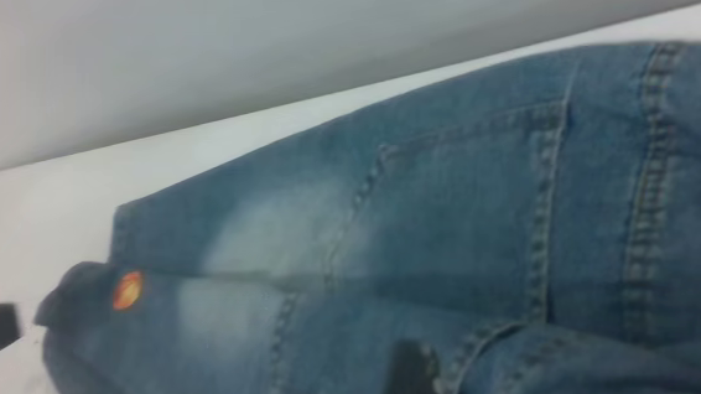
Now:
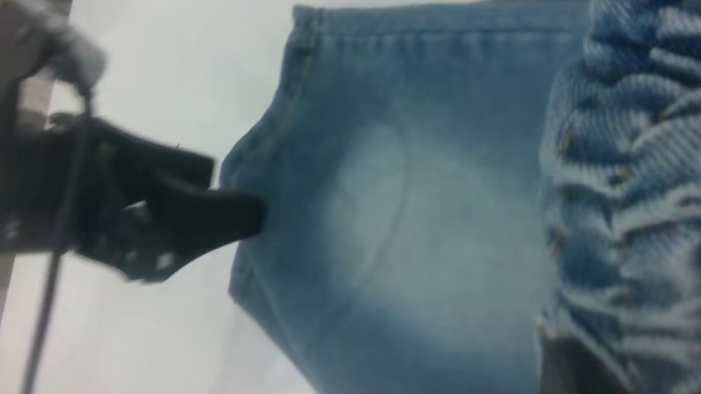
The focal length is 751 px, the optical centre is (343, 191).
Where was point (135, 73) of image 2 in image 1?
[8, 264]
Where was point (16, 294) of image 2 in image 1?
out of view
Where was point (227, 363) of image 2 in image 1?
out of view
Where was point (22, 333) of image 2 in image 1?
out of view
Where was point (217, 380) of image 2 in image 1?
out of view
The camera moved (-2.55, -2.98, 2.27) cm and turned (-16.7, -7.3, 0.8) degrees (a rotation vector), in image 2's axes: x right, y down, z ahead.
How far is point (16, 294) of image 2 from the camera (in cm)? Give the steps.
In image 1: out of view, so can't triangulate
Depth: about 89.2 cm
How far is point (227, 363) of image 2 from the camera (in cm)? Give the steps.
In image 1: out of view, so can't triangulate
Depth: about 50.4 cm
